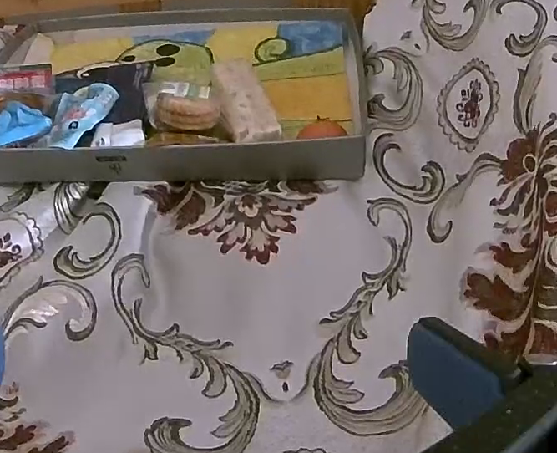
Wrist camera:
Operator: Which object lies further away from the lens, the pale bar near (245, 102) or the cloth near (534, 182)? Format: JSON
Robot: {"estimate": "pale bar"}
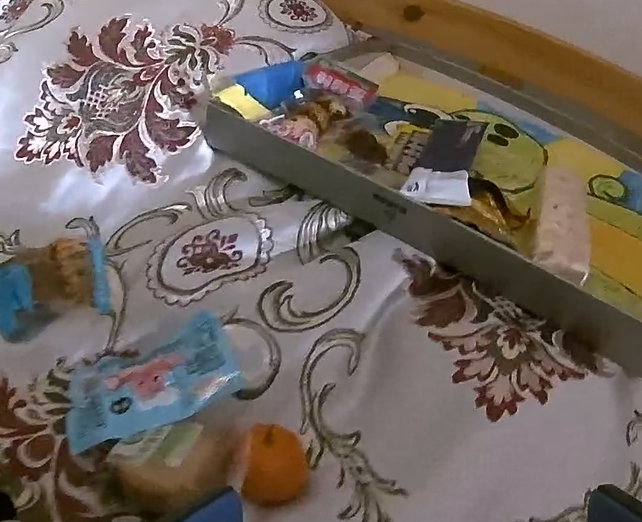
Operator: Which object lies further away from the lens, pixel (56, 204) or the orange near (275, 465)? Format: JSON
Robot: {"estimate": "pixel (56, 204)"}
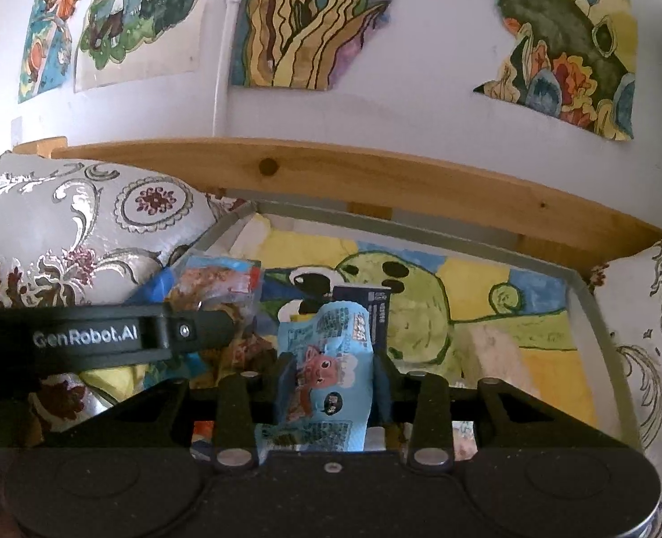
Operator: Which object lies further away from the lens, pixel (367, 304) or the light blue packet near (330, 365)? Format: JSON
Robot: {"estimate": "pixel (367, 304)"}
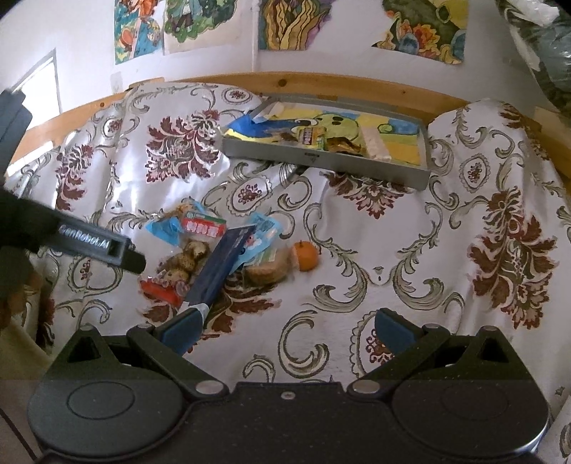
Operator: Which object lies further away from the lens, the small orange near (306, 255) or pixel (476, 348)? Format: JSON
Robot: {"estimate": "small orange near (306, 255)"}
